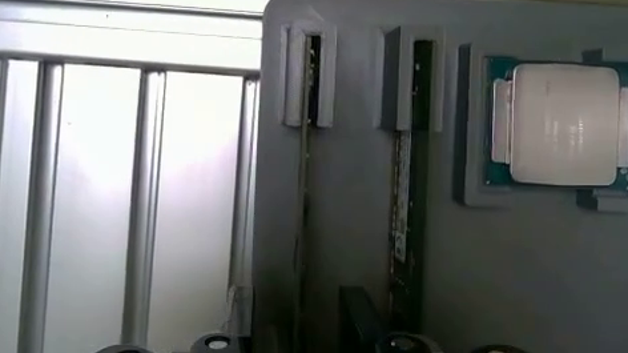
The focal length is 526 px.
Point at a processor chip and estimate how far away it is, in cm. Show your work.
Location: (562, 126)
Endpoints: (556, 185), (561, 63)
Span in pixels = sqrt((561 - 556)^2 + (185 - 63)^2) = 122 px
True span: about 4.3 cm
Distance from the camera = focal length * true span / span in pixels = 526 * 4.3 / 122 = 18.5 cm
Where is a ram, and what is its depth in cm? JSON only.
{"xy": [403, 205], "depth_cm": 18.5}
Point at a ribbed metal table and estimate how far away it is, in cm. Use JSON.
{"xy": [32, 218], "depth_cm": 20.0}
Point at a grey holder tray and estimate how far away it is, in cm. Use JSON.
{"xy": [523, 313], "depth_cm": 19.3}
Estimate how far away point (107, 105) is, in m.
0.20
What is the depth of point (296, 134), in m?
0.19
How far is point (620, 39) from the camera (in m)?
0.19
